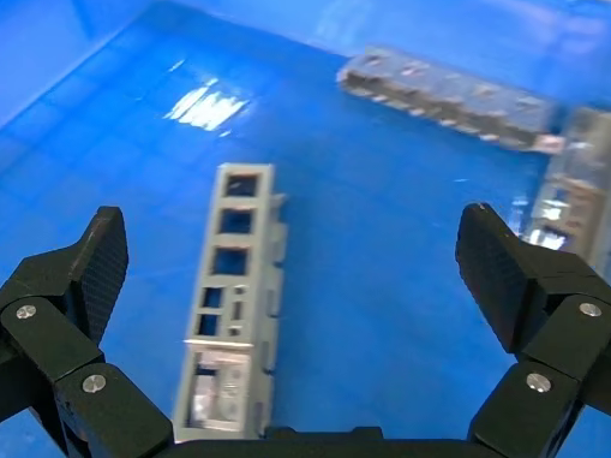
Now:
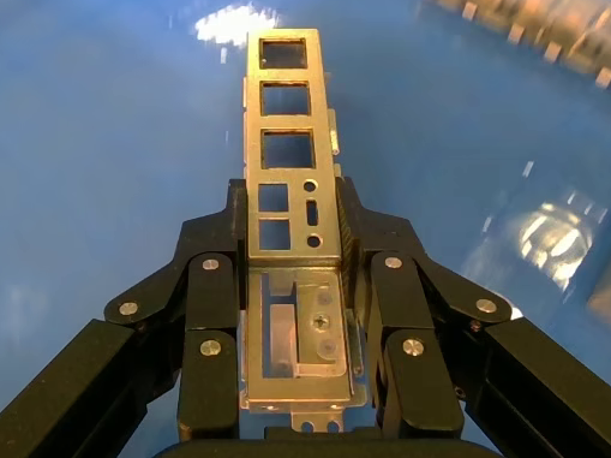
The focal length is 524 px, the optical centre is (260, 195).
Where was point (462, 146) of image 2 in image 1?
[385, 209]
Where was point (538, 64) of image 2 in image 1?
[436, 131]
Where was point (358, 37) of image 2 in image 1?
[295, 133]
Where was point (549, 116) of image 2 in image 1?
[449, 174]
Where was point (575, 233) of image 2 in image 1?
hidden
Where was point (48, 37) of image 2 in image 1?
[52, 172]
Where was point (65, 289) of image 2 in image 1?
hidden
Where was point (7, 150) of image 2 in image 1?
hidden
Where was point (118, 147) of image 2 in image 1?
hidden
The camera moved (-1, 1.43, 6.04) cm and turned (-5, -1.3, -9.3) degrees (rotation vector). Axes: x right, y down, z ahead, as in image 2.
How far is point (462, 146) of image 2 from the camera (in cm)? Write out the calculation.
Same point in image 1: (385, 209)
Lens distortion: small
Corrected for the turn = (385, 209) rotated by (5, 1.3, 9.3) degrees = (397, 184)
Parallax in x = 397 - 462 = -65 px
Pixels from centre = 397 - 260 = 137 px
Depth = (focal length * move right - pixels from centre * move ahead) / parallax = (524 * (-1) - 137 * 6.04) / (-65) = (-524 - 827.48) / (-65) = -1351.48 / (-65) = 20.8 cm
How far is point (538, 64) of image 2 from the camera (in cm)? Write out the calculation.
Same point in image 1: (436, 131)
Lens distortion: small
Corrected for the turn = (436, 131) rotated by (5, 1.3, 9.3) degrees = (464, 115)
Parallax in x = 464 - 538 = -74 px
Pixels from centre = 464 - 260 = 204 px
Depth = (focal length * move right - pixels from centre * move ahead) / parallax = (524 * (-1) - 204 * 6.04) / (-74) = (-524 - 1232.16) / (-74) = -1756.16 / (-74) = 23.7 cm
